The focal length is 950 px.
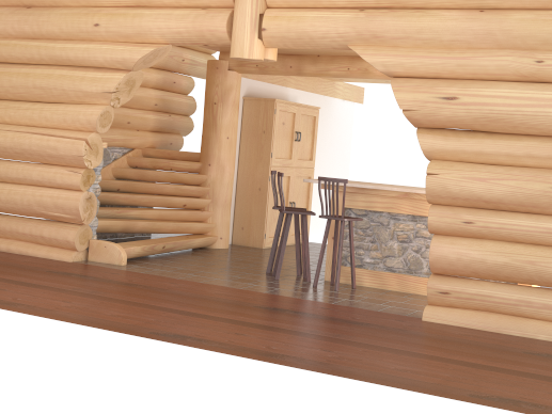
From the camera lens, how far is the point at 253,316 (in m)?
9.09

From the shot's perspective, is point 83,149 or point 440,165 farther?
point 83,149

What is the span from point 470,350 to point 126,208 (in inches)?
263

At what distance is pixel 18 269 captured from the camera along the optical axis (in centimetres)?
1070

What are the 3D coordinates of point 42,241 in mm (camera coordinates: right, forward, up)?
(-2963, 11926, -441)

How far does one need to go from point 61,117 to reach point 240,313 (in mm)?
4155

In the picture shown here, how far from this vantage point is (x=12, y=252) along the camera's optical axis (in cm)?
1202

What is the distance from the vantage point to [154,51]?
1121 centimetres

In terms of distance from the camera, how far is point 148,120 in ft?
49.2

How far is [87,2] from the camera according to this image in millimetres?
11661

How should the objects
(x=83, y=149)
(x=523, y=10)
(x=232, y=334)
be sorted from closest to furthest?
(x=232, y=334), (x=523, y=10), (x=83, y=149)

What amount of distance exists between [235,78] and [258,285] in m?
4.51

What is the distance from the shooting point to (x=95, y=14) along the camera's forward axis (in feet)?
37.8

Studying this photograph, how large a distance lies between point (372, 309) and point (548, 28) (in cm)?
337

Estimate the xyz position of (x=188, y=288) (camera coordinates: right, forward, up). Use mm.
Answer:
(-962, 10418, -893)

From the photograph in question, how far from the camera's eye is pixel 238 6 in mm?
10551

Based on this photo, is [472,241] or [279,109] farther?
[279,109]

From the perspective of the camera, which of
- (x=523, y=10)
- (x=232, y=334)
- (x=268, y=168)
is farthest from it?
(x=268, y=168)

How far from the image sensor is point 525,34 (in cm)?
930

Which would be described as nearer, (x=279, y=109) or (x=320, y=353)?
(x=320, y=353)

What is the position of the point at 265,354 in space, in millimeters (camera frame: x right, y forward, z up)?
(-86, 7459, -1148)

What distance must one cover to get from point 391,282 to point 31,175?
186 inches

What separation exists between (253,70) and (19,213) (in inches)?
170
